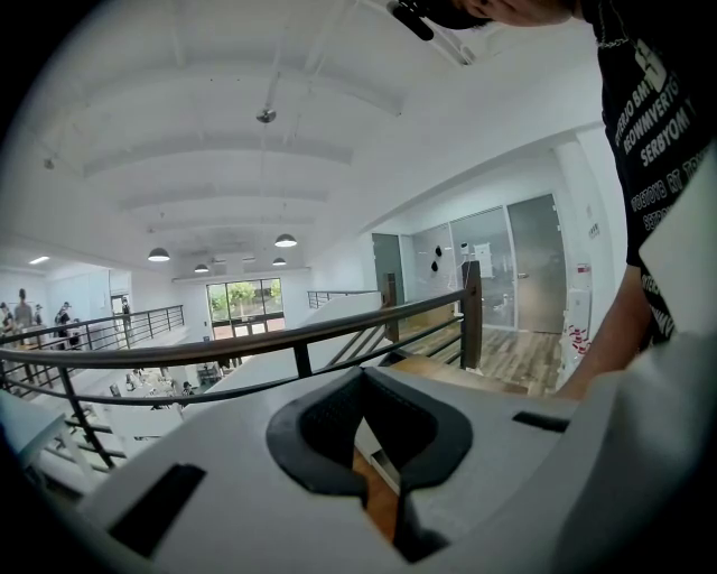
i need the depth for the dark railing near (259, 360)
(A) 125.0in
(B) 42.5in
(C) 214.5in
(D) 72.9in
D

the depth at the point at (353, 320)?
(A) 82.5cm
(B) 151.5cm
A

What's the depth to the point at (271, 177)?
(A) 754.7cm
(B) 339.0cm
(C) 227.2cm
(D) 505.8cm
B

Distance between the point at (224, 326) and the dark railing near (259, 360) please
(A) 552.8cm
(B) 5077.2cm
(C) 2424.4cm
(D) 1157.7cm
A

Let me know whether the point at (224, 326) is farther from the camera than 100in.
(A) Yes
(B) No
A

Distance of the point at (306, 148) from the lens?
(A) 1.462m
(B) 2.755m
B

